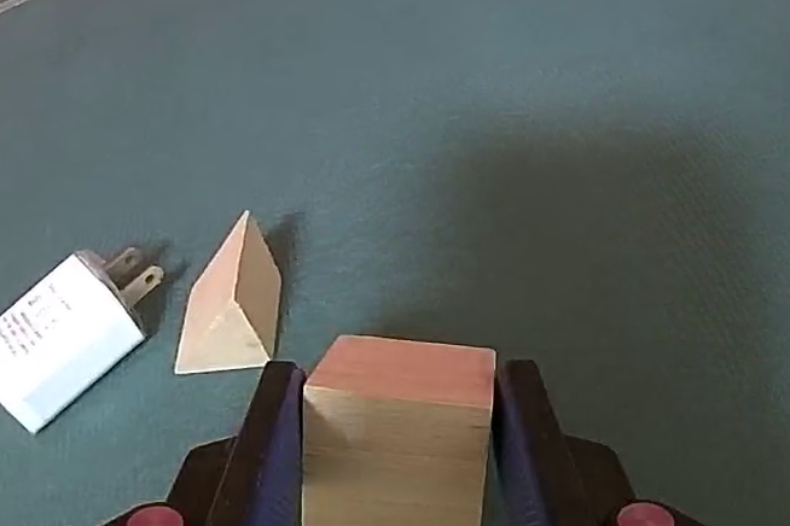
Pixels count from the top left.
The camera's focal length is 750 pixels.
Swiping on a touchscreen showing this image from the pale wooden cube @ (394, 442) straight over to the wooden triangular prism, would the swipe go right or left?
left

Suppose both were swapped for identical balls at the same spots. Which ball would appear tinier, the pale wooden cube @ (394, 442) or the wooden triangular prism?
the wooden triangular prism

Does the white plug adapter fail to be nearer the camera than the pale wooden cube @ (394, 442)?
yes

If something were placed exactly halfway between the pale wooden cube @ (394, 442) and the white plug adapter, would it appear to the right of the pale wooden cube @ (394, 442)?
no

For someone opposite the camera, to bring the white plug adapter closer to the wooden triangular prism, should I say move it to your left or right?
left

